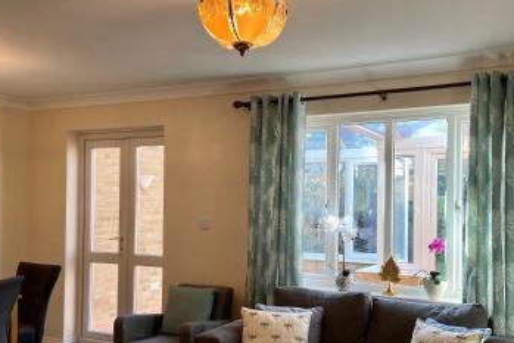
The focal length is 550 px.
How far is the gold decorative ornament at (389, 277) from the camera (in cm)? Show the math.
Opposite edges: (390, 255), (390, 295)
True size ≈ 29.0 cm
Size in pixels = 295 - 255 = 40 px
Distance from the camera = focal length × true size / size in pixels = 550 × 29.0 / 40 = 398.8 cm
